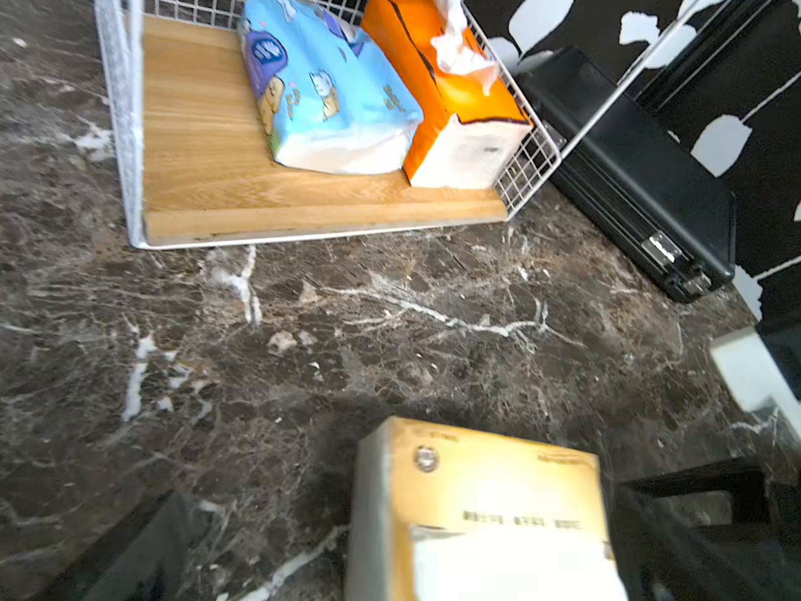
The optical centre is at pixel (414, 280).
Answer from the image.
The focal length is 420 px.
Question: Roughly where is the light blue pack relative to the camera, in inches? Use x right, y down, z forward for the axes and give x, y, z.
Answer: (-1.7, -4.0, 11.1)

